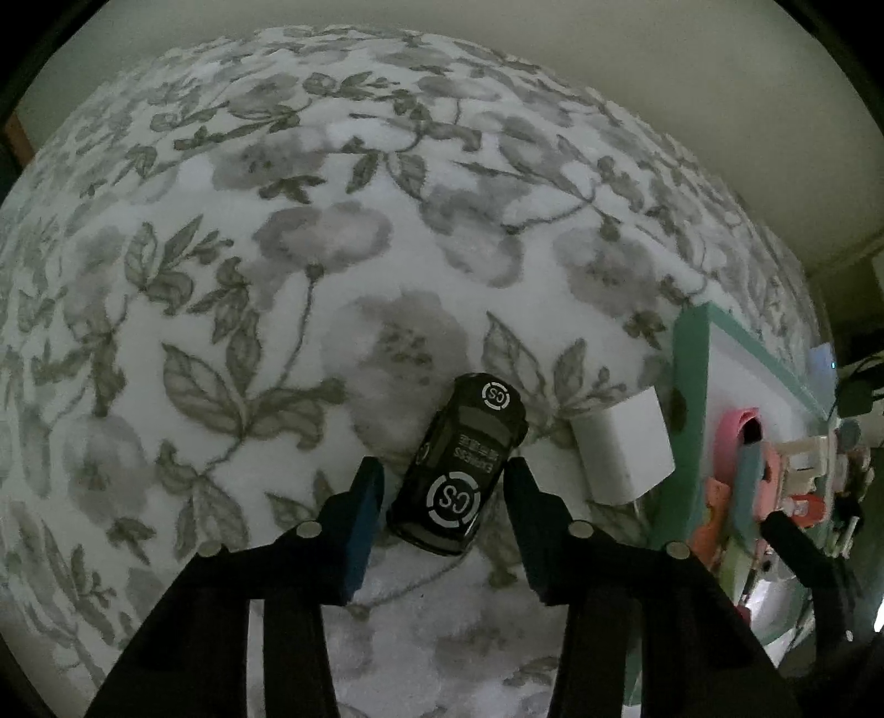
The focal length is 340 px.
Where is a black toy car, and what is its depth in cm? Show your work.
Pixel: (452, 474)
Edges: (421, 443), (496, 481)
Size in the image = sqrt((496 - 421)^2 + (481 - 443)^2) = 84 px
Physical size ≈ 2.9 cm
Distance from the camera = focal length * physical size / size in the image = 340 * 2.9 / 84 = 11.7 cm
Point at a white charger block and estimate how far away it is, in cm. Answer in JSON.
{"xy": [624, 447], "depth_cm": 12.2}
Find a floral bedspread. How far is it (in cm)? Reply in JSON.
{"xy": [259, 253], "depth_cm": 13.9}
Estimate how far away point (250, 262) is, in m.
0.14
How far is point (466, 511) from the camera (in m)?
0.10
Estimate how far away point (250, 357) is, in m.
0.13
